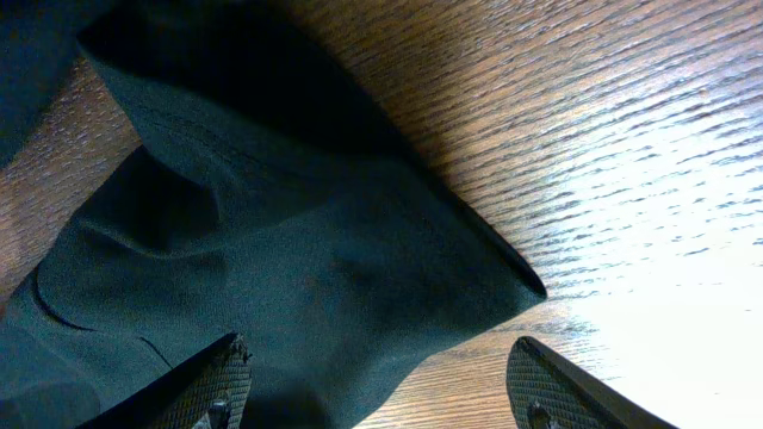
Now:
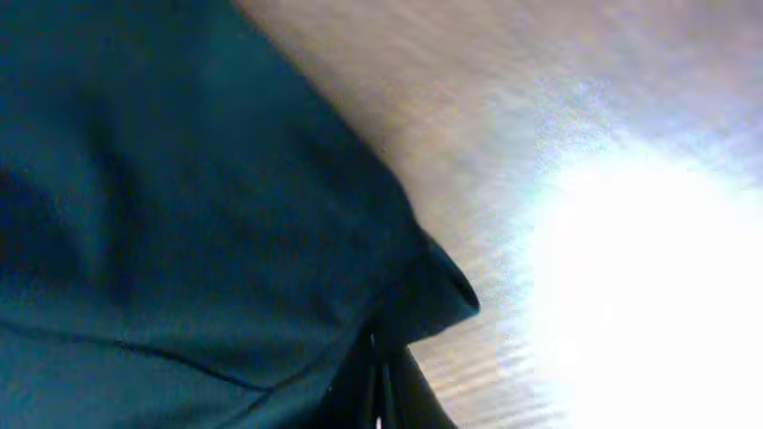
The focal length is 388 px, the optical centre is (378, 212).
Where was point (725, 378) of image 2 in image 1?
out of view
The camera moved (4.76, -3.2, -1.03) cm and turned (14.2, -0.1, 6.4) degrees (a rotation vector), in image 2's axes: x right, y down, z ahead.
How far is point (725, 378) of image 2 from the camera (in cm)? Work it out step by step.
Match in image 1: out of view, so can't triangulate
Depth by eye ≈ 9.0 cm
